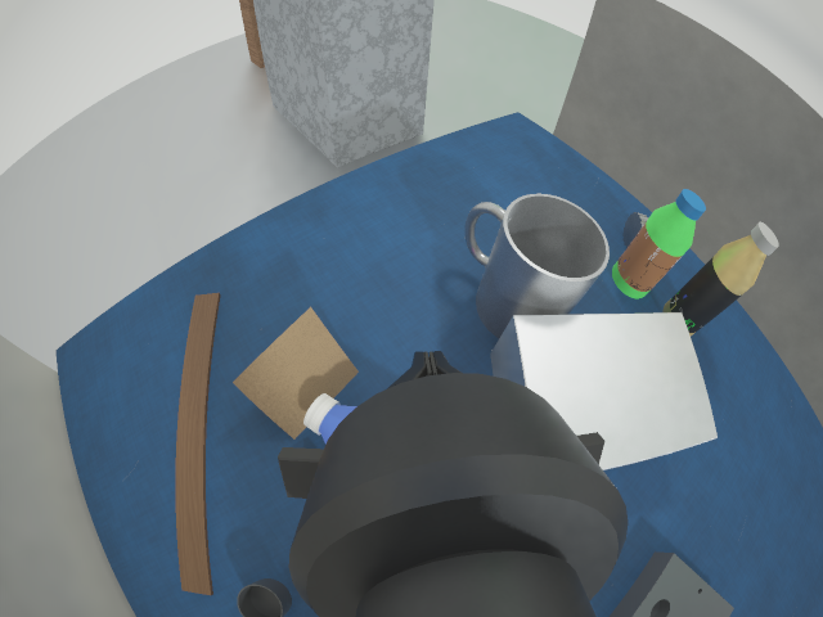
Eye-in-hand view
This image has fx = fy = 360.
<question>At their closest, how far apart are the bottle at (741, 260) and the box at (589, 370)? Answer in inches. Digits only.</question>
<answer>2.3</answer>
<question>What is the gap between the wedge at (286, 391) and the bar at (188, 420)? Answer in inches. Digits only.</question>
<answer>2.2</answer>
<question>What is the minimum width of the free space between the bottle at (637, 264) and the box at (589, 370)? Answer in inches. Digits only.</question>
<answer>2.4</answer>
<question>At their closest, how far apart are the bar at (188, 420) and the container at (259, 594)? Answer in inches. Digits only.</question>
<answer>1.4</answer>
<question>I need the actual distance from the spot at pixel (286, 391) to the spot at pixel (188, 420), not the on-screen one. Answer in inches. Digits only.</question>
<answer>4.3</answer>
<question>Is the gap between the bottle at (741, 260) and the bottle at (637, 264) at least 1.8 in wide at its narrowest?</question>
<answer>no</answer>
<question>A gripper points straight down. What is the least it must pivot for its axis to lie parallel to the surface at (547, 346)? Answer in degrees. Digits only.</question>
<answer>90</answer>
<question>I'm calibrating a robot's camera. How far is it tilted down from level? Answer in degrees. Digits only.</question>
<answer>60</answer>
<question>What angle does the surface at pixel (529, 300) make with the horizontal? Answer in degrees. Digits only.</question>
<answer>90</answer>
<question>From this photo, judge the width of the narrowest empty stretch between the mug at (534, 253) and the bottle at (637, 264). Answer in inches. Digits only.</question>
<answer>3.5</answer>
